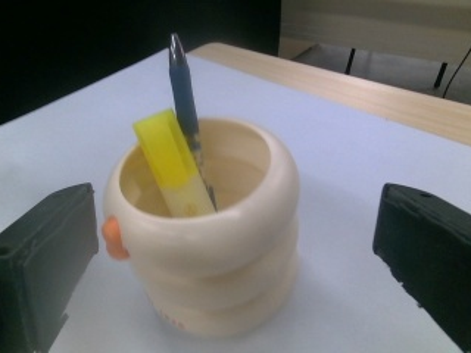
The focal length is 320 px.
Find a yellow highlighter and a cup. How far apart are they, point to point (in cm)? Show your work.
Yellow highlighter: at (156, 128), depth ~ 17.0 cm
Cup: at (215, 261), depth ~ 13.9 cm
Difference in the image plane ~ 6.9 cm
Depth difference = 17.0 - 13.9 = 3.1 cm
Distance = sqrt(difference in the image plane**2 + depth difference**2) = sqrt(6.9**2 + 3.1**2) = 7.6 cm
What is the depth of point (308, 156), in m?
0.296
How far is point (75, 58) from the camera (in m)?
0.824
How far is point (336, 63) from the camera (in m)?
1.807
